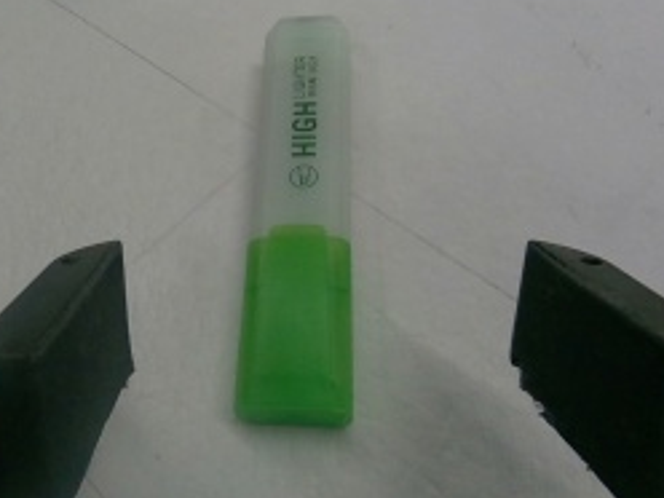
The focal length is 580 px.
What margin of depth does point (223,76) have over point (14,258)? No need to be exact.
approx. 36 millimetres
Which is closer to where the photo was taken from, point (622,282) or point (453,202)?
point (622,282)
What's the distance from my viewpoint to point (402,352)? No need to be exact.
approx. 133 millimetres
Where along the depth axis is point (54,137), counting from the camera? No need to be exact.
approx. 168 millimetres
